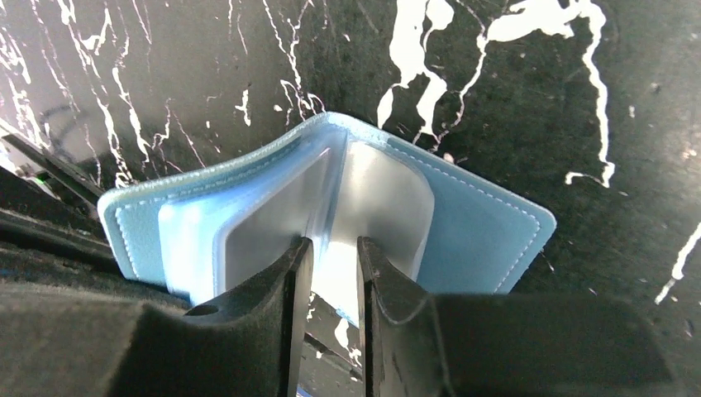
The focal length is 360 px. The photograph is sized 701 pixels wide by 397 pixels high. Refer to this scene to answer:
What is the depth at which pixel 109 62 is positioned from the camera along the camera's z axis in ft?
0.650

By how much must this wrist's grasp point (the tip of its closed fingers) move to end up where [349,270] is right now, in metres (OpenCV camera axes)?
(0.007, 0.011, 0.005)

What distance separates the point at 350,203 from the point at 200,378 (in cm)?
9.0

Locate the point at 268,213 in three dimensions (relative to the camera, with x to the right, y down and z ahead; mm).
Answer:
(-25, 3, 107)

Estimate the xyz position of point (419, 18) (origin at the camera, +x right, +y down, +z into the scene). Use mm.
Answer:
(19, -52, 100)

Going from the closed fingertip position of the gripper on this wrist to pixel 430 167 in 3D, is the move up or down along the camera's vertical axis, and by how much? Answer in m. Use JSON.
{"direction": "up", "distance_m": 0.029}

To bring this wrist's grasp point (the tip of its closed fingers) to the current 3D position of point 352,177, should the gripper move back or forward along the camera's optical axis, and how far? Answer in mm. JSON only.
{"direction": "back", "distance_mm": 19}

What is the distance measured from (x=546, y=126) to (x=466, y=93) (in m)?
0.023

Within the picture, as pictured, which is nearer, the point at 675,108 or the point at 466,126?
the point at 675,108

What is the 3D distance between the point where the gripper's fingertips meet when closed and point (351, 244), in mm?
9

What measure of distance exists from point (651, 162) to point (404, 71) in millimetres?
69

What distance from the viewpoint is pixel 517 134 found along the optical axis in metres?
0.101

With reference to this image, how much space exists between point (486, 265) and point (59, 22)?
265mm

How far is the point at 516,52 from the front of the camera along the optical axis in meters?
0.091

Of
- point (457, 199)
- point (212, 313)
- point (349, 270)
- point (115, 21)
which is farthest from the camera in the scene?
point (115, 21)

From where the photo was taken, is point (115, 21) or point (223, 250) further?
point (115, 21)

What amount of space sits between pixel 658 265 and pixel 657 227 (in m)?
0.012

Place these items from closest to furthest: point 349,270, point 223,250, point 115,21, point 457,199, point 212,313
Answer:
point 212,313 < point 223,250 < point 457,199 < point 349,270 < point 115,21

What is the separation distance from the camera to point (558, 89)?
90 millimetres

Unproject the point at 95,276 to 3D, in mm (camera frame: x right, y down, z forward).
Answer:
(-71, 21, 99)

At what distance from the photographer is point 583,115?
90 mm

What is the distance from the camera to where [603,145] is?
0.298 ft

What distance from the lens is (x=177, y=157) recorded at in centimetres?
20.6

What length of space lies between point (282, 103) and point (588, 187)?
0.358 ft

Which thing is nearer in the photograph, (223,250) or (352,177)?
(223,250)

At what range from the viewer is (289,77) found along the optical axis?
5.31 inches

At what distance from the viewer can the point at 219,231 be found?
9.0cm
